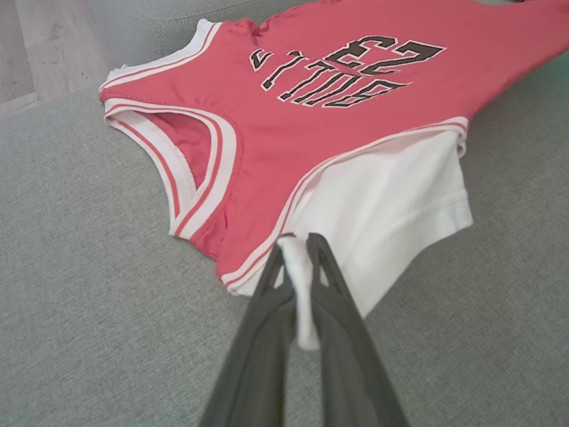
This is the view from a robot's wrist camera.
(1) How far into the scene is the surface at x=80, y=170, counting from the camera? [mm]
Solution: 276 mm.
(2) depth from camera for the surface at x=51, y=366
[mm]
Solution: 189 mm.
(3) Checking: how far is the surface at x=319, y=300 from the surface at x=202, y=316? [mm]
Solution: 139 mm.
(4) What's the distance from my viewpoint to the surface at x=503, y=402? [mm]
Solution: 176 mm.
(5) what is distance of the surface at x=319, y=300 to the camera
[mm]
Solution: 79 mm.
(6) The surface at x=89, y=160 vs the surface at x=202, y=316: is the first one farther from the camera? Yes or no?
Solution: Yes.
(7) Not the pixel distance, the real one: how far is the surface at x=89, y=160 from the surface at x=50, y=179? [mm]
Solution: 32 mm.
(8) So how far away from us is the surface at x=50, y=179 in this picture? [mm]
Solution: 274 mm.
